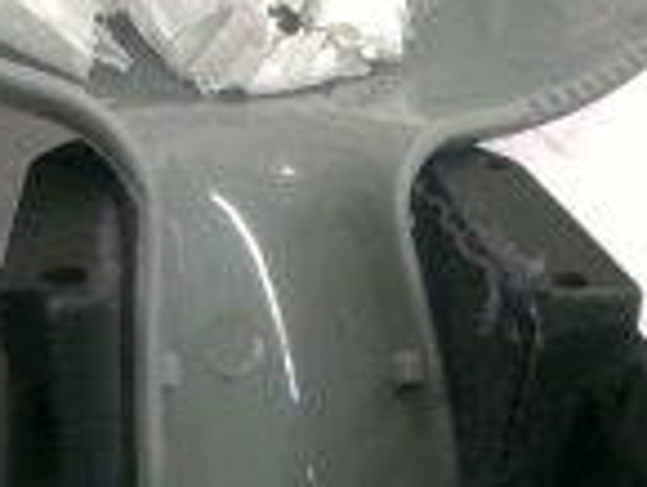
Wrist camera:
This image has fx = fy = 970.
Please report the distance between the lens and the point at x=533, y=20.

125 mm

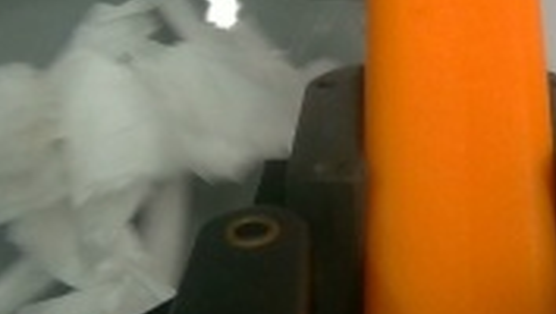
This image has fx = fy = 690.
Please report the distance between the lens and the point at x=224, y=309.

63 mm

